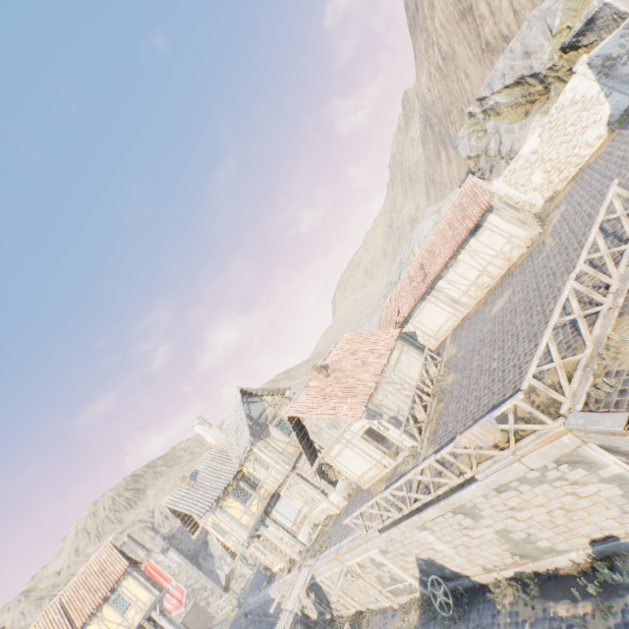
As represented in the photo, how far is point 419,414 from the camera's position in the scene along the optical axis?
15.4 m

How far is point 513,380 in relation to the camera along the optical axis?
33.5 ft

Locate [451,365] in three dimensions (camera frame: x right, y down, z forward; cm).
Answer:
(730, 269, 1673)

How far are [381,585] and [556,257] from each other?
1649cm

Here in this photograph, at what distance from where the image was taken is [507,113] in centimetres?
2100

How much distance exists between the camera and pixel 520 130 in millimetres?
18812

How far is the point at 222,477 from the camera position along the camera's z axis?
22.4 metres

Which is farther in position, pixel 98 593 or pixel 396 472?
pixel 98 593

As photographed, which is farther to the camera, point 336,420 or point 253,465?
point 253,465

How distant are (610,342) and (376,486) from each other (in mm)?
12663

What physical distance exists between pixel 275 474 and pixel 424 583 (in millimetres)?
10682

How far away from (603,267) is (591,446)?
5524 mm

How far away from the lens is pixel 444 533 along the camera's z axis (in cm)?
1070

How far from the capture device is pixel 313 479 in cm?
2012

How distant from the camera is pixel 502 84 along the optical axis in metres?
20.7

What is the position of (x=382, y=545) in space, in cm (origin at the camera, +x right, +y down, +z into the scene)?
(281, 954, 1296)

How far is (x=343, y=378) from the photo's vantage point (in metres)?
17.0

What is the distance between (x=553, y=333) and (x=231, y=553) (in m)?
30.0

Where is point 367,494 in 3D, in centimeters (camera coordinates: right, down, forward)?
(283, 969, 1691)

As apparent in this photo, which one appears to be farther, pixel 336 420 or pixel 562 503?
pixel 336 420

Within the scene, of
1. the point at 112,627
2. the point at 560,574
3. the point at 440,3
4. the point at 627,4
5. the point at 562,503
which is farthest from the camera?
the point at 440,3

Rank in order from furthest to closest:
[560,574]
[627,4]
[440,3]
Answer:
[440,3] > [627,4] > [560,574]

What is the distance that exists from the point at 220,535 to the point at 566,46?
35513 millimetres
